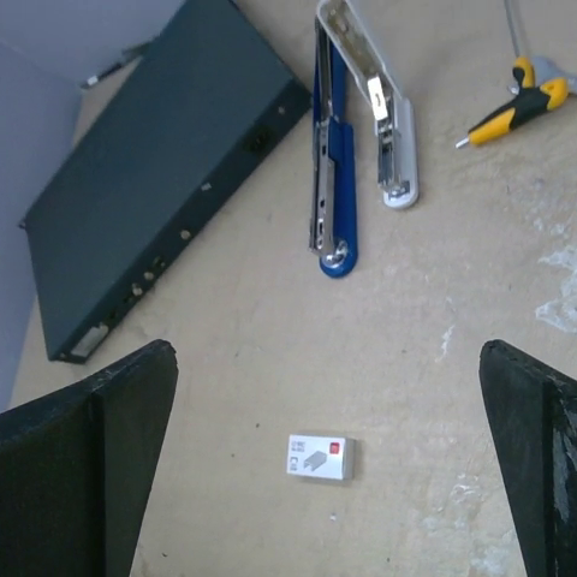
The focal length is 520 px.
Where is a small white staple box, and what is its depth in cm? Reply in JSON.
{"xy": [321, 456], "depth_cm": 40.3}
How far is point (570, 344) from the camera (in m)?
0.335
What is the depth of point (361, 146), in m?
0.484
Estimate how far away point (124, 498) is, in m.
0.112
